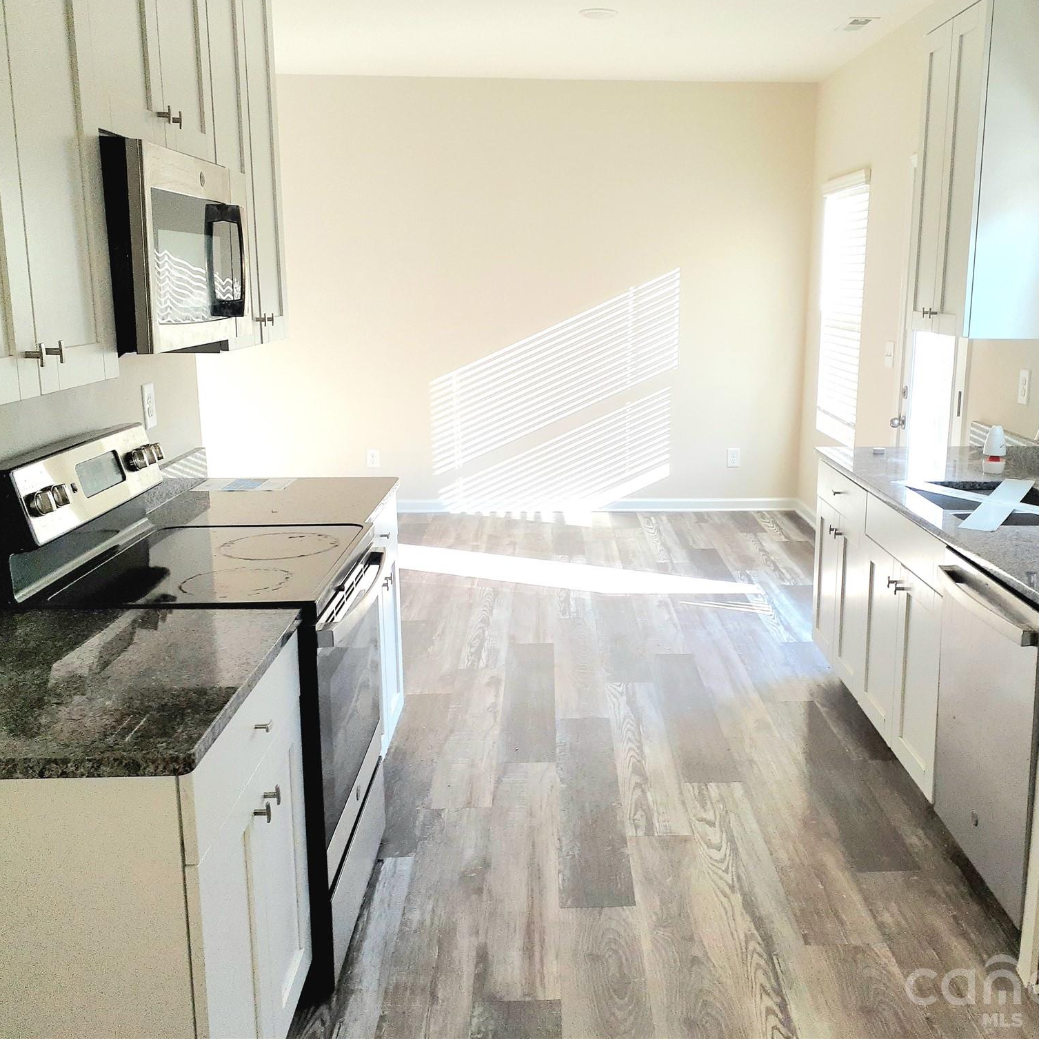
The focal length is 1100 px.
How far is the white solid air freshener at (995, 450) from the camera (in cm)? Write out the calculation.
Opposite edges: (995, 425), (993, 474)
True size ~ 17.3 cm
Apparent size = sqrt((995 - 993)**2 + (474 - 425)**2) = 49 px
Depth = focal length * true size / apparent size = 1100 * 17.3 / 49 = 388.4 cm
